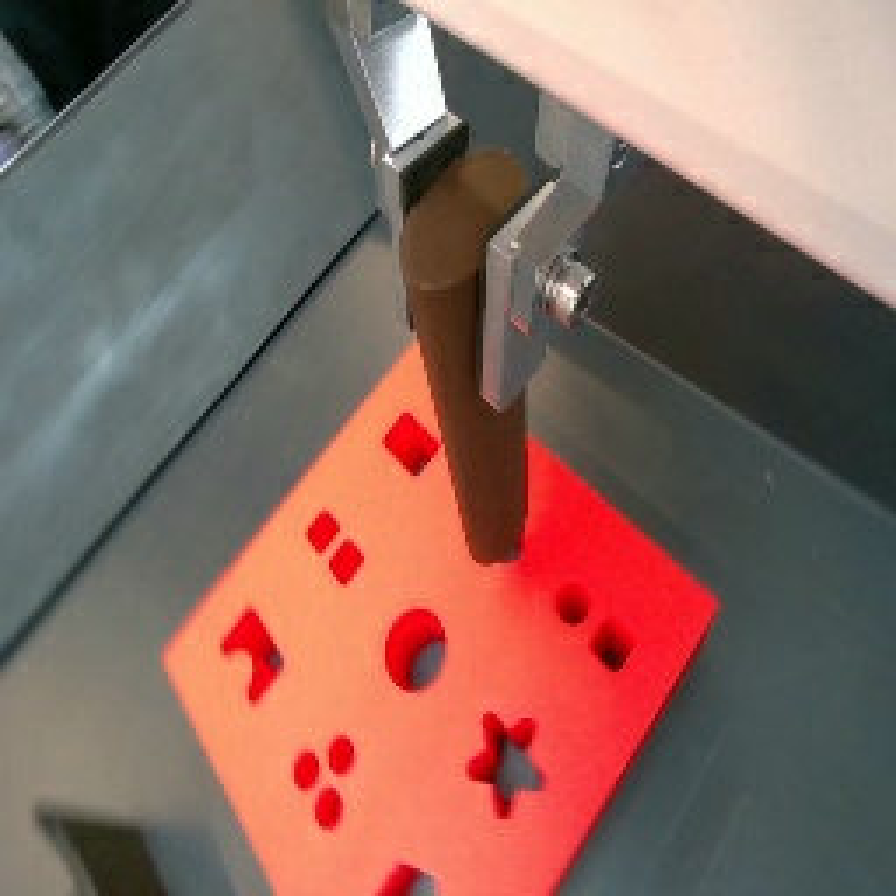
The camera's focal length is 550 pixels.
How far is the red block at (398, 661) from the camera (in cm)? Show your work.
Real span: about 23.1 cm
Edges: (254, 543), (592, 820)
Span in pixels = sqrt((592 - 254)^2 + (820 - 543)^2) = 437 px
Distance = focal length * real span / span in pixels = 550 * 23.1 / 437 = 29.1 cm
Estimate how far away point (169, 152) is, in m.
0.465
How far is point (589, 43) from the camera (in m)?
0.075
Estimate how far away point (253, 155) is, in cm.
48.7
